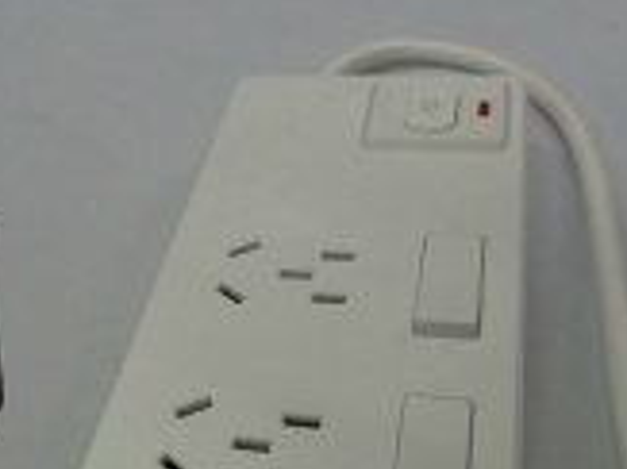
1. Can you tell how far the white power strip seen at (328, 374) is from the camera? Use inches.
Approx. 6.9 in.
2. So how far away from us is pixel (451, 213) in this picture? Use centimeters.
Approx. 20.1 cm.
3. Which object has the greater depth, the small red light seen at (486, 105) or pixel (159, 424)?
The small red light seen at (486, 105).
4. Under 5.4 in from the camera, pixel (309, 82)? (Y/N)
N.
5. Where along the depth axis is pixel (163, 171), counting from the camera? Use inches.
Approx. 10.4 in.
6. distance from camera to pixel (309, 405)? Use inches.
Approx. 6.7 in.
